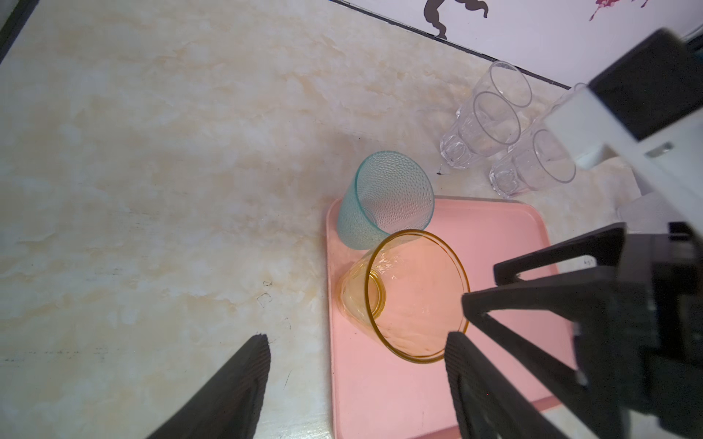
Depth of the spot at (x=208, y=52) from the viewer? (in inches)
Approx. 13.2 in.

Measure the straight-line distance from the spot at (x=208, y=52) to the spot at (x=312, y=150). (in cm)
Approx. 18.8 cm.

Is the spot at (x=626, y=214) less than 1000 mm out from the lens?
Yep.

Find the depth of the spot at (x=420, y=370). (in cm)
Approx. 29.4 cm.

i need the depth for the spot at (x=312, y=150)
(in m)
Approx. 0.339 m.

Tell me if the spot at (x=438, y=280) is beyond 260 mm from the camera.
Nope.

